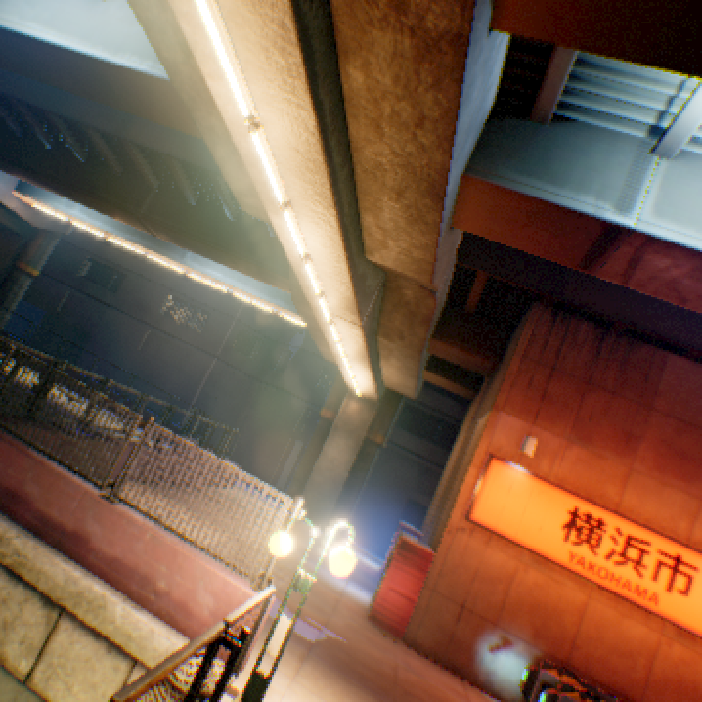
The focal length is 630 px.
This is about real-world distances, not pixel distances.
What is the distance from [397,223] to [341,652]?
299 inches

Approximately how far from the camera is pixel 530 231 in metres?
10.9

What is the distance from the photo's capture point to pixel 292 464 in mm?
44058

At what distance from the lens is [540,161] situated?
32.3 ft

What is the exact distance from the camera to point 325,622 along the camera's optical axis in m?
13.5

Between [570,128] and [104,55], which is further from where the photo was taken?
[104,55]

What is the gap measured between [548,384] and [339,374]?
15.4 meters

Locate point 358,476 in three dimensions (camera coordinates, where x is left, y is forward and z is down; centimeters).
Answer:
(-15, 3013, 550)

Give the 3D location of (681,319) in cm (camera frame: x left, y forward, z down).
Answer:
(-804, 1701, -94)

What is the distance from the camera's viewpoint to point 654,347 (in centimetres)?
1684

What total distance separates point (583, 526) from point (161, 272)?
35.8 meters

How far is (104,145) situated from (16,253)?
16.1 metres

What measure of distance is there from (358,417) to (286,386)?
12.9m

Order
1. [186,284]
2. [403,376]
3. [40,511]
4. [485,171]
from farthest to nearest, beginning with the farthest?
[186,284], [403,376], [485,171], [40,511]

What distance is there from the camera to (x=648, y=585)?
51.3ft

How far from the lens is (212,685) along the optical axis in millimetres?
8002

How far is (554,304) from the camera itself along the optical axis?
1854cm

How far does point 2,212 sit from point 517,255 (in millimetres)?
27214

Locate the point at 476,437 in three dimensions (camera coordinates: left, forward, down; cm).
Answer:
(-315, 1766, 211)

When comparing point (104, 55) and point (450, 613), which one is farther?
point (450, 613)

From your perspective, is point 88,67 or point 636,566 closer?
point 88,67

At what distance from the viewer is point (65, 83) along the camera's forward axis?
1276cm

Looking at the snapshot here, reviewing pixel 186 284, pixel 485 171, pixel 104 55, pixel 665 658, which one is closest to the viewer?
pixel 485 171
